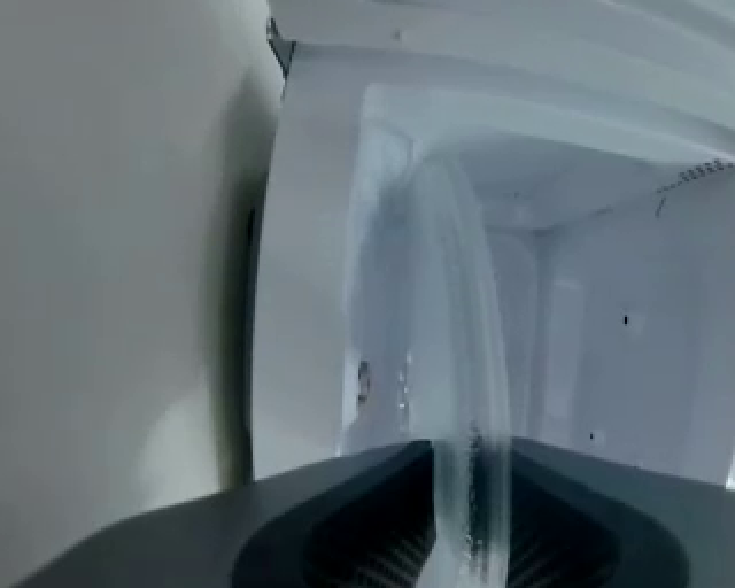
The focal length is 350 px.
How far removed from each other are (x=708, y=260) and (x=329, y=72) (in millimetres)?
193

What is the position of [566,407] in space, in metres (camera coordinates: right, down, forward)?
(0.192, 0.117, 0.298)

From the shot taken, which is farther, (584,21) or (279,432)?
(279,432)

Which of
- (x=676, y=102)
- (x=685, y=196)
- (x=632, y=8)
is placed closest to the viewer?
(x=632, y=8)

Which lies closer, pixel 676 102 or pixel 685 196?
pixel 676 102

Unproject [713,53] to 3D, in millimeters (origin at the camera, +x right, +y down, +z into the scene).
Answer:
(99, -74, 57)

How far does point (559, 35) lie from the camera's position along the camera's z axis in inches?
2.95

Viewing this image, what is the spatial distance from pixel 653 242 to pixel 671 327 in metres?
0.056

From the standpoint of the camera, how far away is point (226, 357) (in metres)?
0.135

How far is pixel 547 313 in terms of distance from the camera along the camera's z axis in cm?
32.6

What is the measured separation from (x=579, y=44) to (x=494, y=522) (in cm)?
14.2

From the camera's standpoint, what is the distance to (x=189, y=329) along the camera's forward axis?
0.112 metres

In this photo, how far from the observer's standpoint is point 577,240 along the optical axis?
26.8 centimetres

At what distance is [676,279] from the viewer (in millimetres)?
146

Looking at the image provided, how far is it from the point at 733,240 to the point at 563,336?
21.5 centimetres

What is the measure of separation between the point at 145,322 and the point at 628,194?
251 millimetres

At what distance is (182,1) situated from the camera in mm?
73

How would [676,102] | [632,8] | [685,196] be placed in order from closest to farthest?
[632,8] < [676,102] < [685,196]

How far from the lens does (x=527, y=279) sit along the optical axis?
34.6cm

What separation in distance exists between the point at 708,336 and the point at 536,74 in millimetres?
149

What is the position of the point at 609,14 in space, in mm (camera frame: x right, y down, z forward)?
(61, -77, 62)

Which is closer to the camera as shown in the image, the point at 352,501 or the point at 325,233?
the point at 352,501

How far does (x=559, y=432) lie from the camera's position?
0.301 m
